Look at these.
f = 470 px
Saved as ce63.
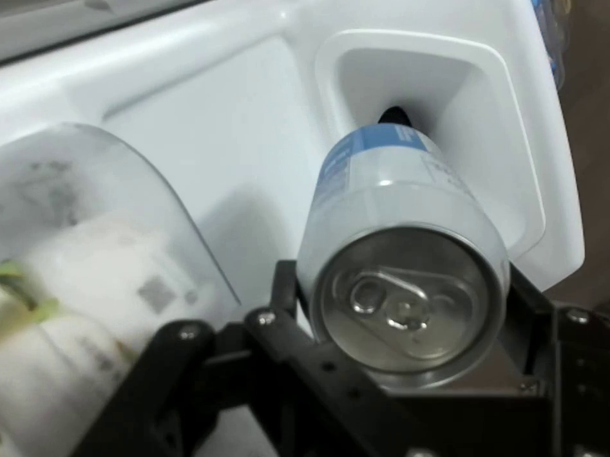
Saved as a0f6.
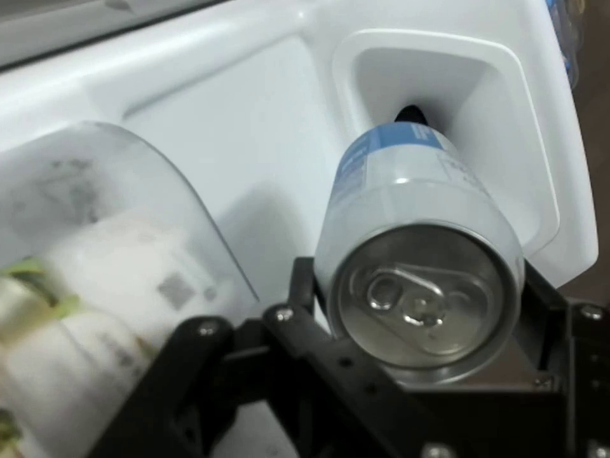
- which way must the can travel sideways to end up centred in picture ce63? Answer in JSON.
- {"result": "left"}
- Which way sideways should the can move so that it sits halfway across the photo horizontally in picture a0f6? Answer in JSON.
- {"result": "left"}
